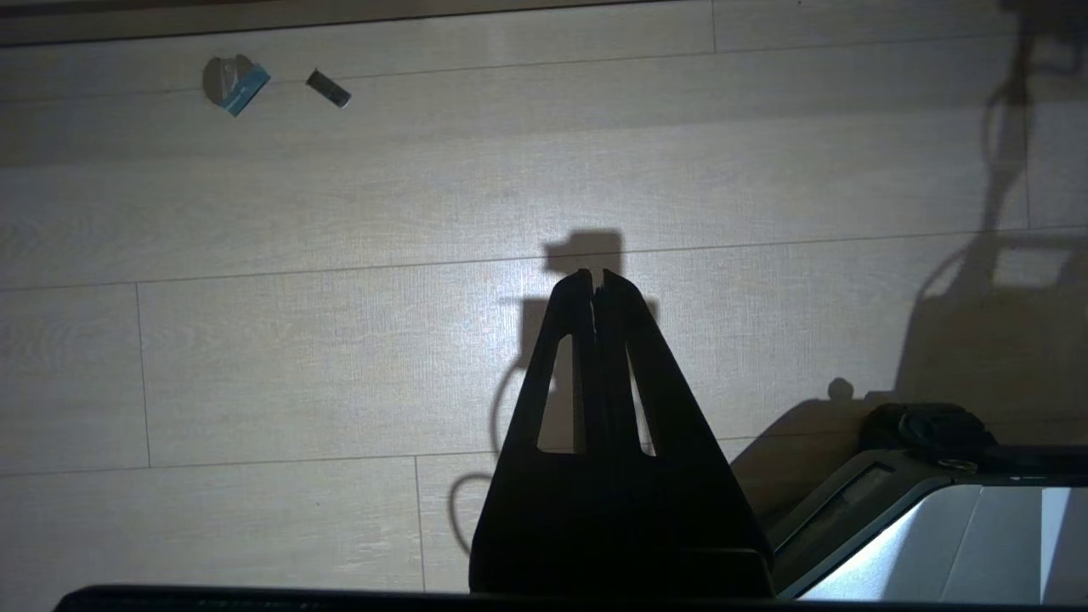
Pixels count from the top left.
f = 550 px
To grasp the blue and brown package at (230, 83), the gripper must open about 5.9 centimetres.
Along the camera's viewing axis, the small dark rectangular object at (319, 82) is 56.6 centimetres out.
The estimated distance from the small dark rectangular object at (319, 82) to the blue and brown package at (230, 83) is 9.2 centimetres.
